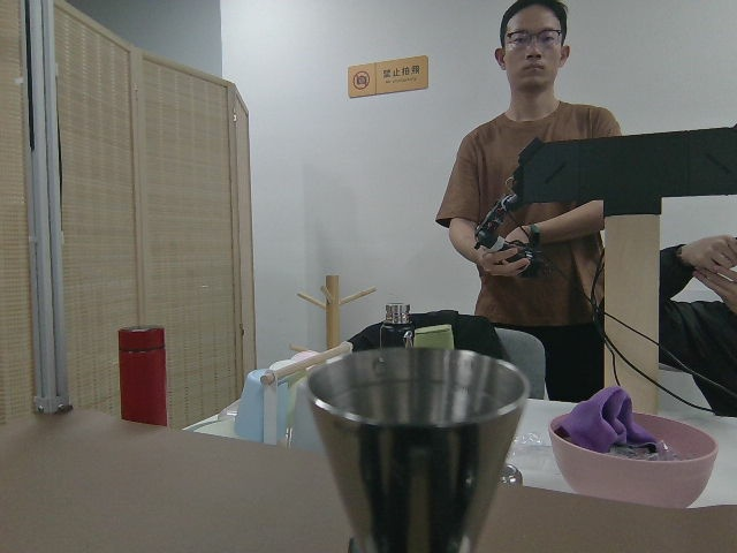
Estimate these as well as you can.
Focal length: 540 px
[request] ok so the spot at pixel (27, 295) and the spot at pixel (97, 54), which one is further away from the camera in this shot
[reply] spot at pixel (97, 54)
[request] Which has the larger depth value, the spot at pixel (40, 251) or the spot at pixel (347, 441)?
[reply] spot at pixel (40, 251)
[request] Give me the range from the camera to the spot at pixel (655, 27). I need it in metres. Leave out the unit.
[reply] 2.19
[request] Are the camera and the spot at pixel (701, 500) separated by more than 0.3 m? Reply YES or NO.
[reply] YES
